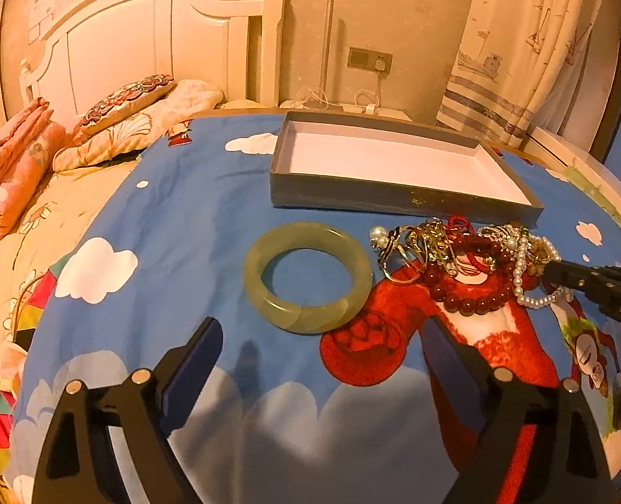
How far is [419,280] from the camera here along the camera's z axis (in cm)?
18.0

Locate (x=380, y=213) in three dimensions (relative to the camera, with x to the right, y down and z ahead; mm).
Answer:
(61, -33, 227)

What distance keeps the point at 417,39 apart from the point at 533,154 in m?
0.67

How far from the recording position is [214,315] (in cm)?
15.1

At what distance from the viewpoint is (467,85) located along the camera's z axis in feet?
2.12

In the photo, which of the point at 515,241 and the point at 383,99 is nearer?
the point at 515,241

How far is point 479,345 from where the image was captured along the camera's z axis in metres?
0.14

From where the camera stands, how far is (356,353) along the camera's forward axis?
14.1 centimetres

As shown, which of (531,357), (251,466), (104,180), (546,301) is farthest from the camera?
(104,180)

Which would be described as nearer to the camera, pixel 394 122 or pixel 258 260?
pixel 258 260

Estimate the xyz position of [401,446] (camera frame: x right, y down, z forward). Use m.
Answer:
(0.044, 0.097, 0.104)

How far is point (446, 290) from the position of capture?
0.554 ft

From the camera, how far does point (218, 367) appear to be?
12.9cm

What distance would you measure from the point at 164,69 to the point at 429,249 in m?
1.20

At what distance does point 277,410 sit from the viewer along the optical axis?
0.12 meters

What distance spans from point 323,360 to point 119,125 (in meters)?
0.88

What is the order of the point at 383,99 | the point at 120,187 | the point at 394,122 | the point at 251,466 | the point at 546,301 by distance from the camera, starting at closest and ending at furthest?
1. the point at 251,466
2. the point at 546,301
3. the point at 120,187
4. the point at 394,122
5. the point at 383,99

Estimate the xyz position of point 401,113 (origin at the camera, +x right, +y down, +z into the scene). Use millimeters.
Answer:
(374, -579, 985)

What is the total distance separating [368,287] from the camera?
158 millimetres

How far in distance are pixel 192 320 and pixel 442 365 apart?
0.436 feet

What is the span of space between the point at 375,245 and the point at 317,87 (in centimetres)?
100.7

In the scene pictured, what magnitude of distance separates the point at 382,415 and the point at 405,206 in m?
0.17

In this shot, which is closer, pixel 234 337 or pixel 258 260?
pixel 234 337
